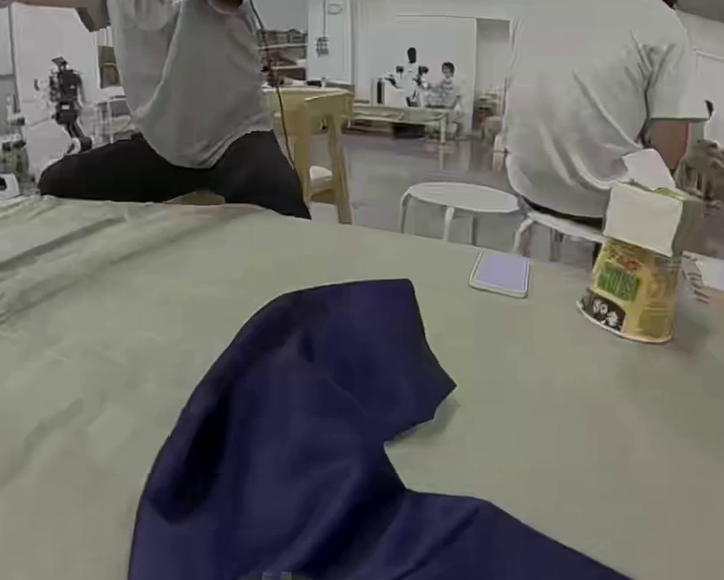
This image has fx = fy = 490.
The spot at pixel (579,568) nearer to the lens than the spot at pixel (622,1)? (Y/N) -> Y.
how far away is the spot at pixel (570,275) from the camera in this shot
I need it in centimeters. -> About 71 cm.
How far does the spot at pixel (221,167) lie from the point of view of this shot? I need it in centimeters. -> About 108 cm.
